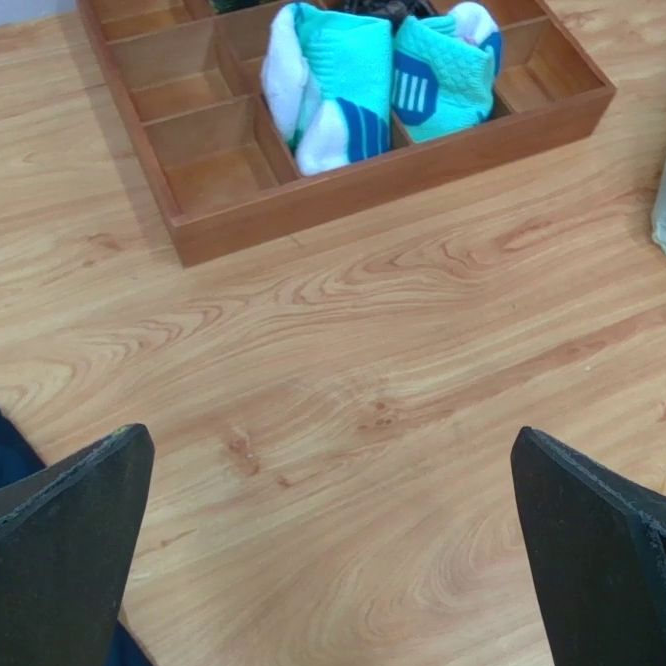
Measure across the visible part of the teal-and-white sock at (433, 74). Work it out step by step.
Actual span ≈ 7.7 cm
Edges: (392, 86), (500, 55)
Span in the image = √((500 - 392)² + (86 - 55)²) = 112 px
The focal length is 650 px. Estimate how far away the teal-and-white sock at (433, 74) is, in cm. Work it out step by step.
Distance = focal length · actual span / span in the image = 650 · 7.7 / 112 = 44.7 cm
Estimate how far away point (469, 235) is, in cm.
47.7
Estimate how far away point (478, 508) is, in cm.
39.2
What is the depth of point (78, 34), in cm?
53.3
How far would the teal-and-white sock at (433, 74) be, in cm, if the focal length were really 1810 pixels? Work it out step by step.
Distance = focal length · actual span / span in the image = 1810 · 7.7 / 112 = 124.4 cm
